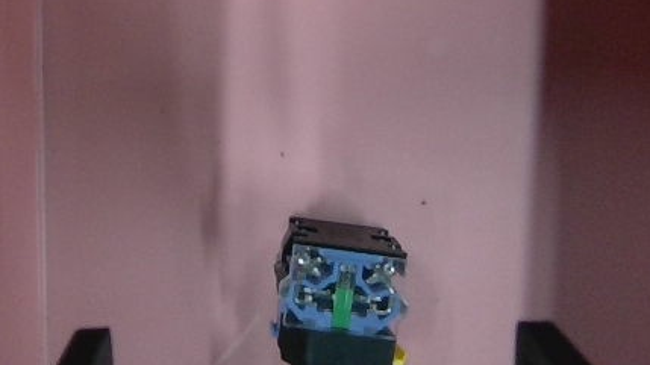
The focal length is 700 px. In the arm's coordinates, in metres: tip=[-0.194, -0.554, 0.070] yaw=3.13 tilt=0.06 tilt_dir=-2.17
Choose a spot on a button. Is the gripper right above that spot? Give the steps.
Button: at (341, 324)
Where the gripper would land: (297, 291)
Error right in the picture ≈ 0.013 m
Error up in the picture ≈ -0.010 m
Picture right, in the arm's axes = (cos(yaw), sin(yaw)) = (cos(3.13), sin(3.13)) = (-1.000, 0.012)
Picture up, in the arm's axes = (-sin(yaw), cos(yaw)) = (-0.012, -1.000)
Move = error right × picture right + error up × picture up = 0.013 × (-1.000, 0.012) + (-0.010) × (-0.012, -1.000) = (-0.013, 0.010) m
New position = tip + move = (-0.194, -0.554) + (-0.013, 0.010) = (-0.207, -0.544) m
Distance to move = √((-0.013)² + 0.010²) = 0.016 m
Lined up (within 0.02 m)? 0.016 < 0.02, so yes
